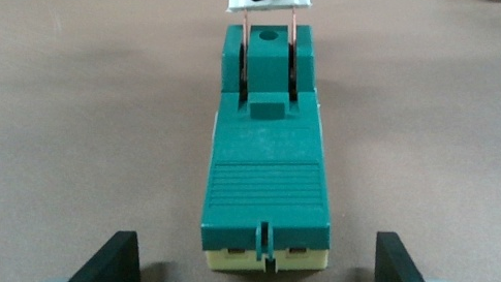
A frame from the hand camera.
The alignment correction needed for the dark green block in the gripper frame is 0.004 m to the right and 0.039 m up.
